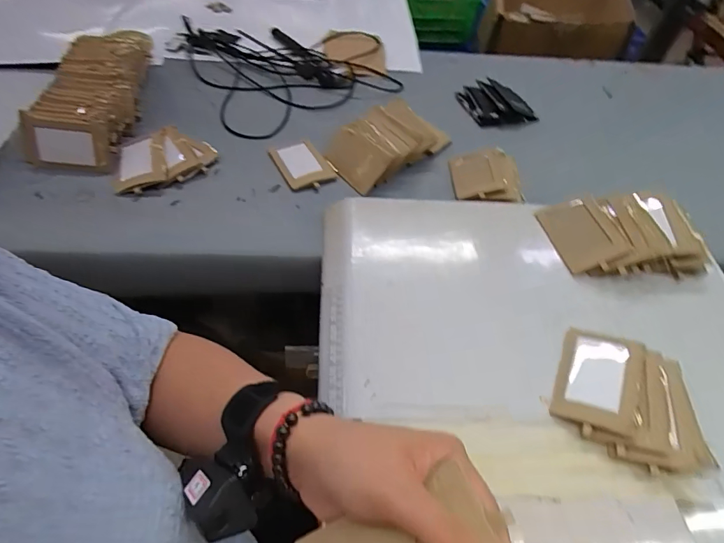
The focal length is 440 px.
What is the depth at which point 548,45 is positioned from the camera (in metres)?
1.346

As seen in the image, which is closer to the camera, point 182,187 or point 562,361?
point 562,361

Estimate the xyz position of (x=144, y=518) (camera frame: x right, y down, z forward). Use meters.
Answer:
(-0.123, 0.140, 0.247)

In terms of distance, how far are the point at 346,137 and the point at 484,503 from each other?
58.9 centimetres

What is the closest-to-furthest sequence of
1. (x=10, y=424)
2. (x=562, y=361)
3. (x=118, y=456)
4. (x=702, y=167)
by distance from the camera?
(x=10, y=424)
(x=118, y=456)
(x=562, y=361)
(x=702, y=167)

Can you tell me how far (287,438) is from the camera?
10.06 inches

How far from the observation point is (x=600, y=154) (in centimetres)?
135.7

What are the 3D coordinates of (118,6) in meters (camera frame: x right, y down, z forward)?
(-0.509, -0.553, 0.908)

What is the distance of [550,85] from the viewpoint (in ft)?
3.759

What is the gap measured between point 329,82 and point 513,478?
28.63 inches

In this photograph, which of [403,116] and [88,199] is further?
[403,116]

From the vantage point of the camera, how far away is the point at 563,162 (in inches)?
56.09

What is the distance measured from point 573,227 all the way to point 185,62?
2.457 feet

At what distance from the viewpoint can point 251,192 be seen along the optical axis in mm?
658

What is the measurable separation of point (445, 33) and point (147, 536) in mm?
2240

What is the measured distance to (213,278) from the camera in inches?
23.68

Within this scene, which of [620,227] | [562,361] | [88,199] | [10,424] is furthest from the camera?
[88,199]

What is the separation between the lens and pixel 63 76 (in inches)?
26.07

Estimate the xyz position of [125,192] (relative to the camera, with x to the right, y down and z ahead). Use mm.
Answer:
(-333, -112, 613)

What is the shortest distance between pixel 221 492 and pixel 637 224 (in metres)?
0.547

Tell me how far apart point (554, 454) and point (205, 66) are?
848 millimetres

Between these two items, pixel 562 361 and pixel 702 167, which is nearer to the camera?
pixel 562 361

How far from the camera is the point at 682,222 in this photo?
2.096 ft
